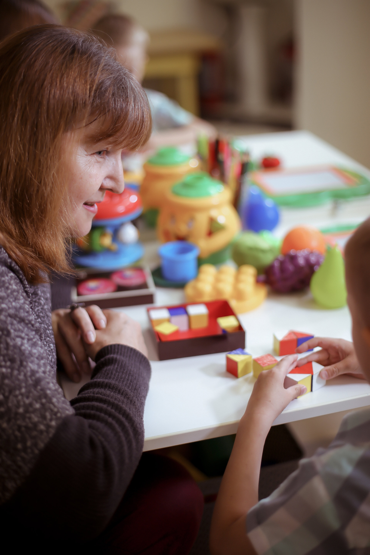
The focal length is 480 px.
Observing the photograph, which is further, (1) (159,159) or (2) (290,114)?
(2) (290,114)

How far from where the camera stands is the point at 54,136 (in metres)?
0.56

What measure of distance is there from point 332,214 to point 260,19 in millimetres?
3185

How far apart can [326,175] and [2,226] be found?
1.15m

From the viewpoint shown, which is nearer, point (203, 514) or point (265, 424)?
point (265, 424)

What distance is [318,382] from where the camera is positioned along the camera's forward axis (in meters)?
0.67

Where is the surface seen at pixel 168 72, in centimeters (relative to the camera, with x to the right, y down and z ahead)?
(-13, -167, 388)

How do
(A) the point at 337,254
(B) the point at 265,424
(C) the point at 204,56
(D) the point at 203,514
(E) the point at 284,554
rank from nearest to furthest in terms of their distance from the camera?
(E) the point at 284,554 → (B) the point at 265,424 → (A) the point at 337,254 → (D) the point at 203,514 → (C) the point at 204,56

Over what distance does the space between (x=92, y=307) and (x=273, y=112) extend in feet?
12.1

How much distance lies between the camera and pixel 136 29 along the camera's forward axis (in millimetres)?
1888

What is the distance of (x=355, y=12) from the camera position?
8.96 feet

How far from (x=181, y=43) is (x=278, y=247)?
316 cm

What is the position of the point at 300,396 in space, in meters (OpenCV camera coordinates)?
(0.16, 0.16, 0.65)

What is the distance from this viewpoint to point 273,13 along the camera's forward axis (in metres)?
3.83

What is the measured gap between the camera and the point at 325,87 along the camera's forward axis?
3051mm

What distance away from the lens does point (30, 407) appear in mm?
494

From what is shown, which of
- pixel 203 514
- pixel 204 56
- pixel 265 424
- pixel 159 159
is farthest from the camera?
pixel 204 56

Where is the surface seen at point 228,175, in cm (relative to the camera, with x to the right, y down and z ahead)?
(11, -26, 123)

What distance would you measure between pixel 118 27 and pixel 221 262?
1268 mm

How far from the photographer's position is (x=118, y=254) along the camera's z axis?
1066 millimetres

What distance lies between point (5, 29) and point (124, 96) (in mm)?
908

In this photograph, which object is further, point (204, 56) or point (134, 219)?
point (204, 56)

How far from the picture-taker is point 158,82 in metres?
4.29
